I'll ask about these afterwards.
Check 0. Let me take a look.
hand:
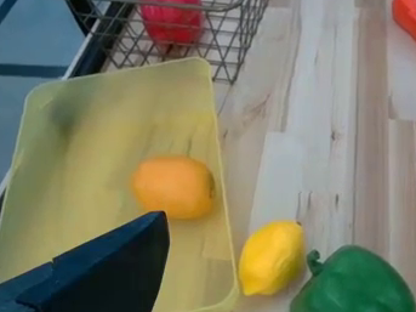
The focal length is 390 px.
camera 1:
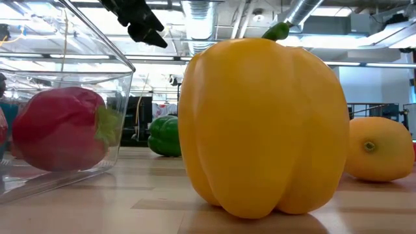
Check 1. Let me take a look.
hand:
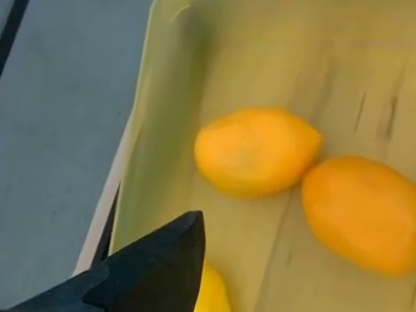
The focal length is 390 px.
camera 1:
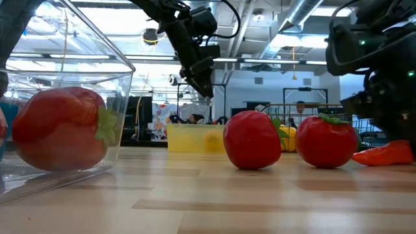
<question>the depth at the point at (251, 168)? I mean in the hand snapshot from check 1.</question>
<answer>About 22 centimetres.</answer>
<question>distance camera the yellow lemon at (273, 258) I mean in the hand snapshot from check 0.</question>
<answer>About 31 centimetres.</answer>
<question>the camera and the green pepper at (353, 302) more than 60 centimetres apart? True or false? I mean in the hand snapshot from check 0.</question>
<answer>False.</answer>
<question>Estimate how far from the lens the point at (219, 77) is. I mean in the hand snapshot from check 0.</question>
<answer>About 49 centimetres.</answer>
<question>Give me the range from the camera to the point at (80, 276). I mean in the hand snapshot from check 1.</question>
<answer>About 7 centimetres.</answer>
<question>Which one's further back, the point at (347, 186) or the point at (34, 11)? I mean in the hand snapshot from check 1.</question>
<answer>The point at (34, 11).</answer>
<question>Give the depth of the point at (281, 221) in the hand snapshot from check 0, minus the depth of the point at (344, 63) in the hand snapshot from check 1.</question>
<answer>6 centimetres.</answer>
